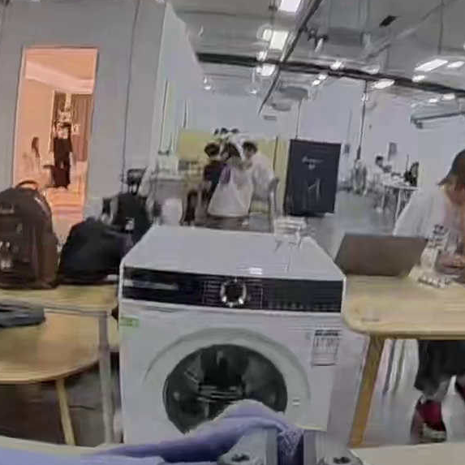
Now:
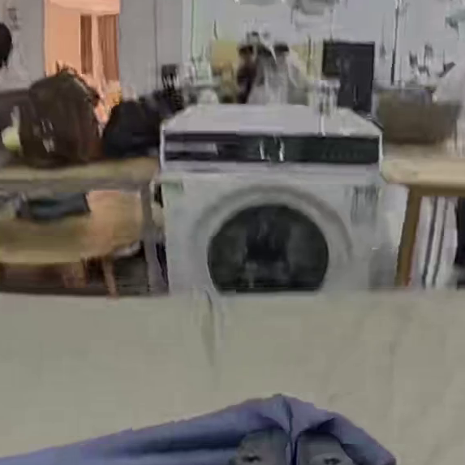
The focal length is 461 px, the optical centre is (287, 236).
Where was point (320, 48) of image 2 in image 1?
[287, 145]
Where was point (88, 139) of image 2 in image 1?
[45, 263]
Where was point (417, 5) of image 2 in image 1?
[383, 104]
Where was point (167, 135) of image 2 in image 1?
[127, 270]
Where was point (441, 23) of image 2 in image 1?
[406, 122]
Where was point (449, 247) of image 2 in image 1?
[409, 376]
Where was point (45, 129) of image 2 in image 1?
[3, 248]
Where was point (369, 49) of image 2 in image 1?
[335, 150]
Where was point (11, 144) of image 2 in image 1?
out of view
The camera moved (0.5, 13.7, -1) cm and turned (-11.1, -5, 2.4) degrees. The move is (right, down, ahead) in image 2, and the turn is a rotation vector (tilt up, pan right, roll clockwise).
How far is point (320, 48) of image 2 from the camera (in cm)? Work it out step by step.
Match in image 1: (287, 145)
Lens distortion: too large to triangulate
Depth ≈ 715.6 cm
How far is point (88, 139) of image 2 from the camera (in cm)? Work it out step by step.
Match in image 1: (45, 263)
Lens distortion: too large to triangulate
Depth ≈ 117.6 cm
